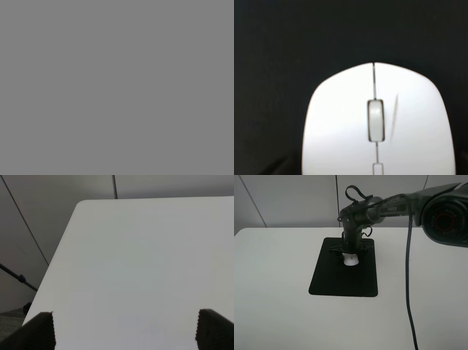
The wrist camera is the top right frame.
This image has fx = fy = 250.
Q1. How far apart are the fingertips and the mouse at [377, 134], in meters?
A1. about 0.031 meters

